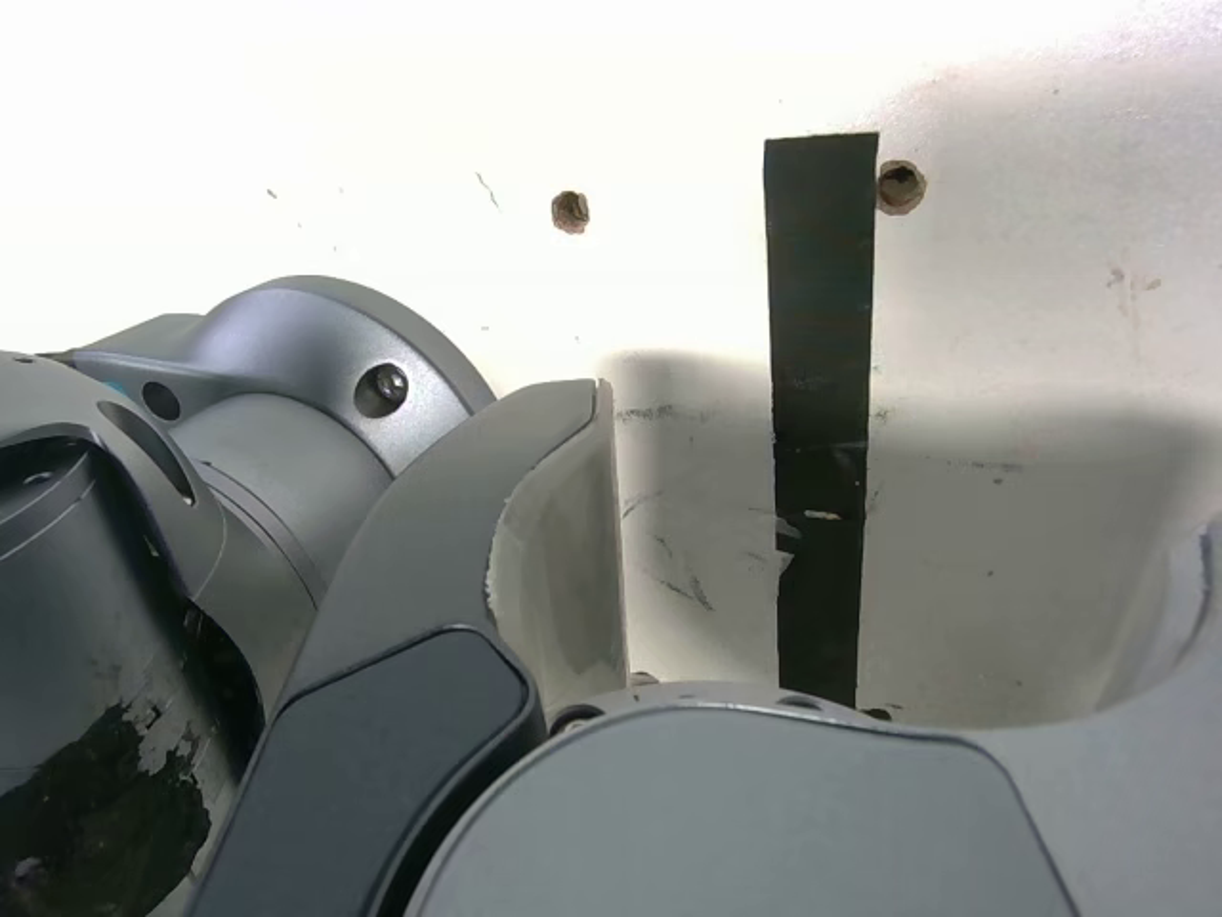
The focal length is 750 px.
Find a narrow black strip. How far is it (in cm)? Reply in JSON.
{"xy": [821, 381], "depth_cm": 15.6}
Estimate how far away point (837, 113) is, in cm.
13.1
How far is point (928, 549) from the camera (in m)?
0.167
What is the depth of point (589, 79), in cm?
14.2
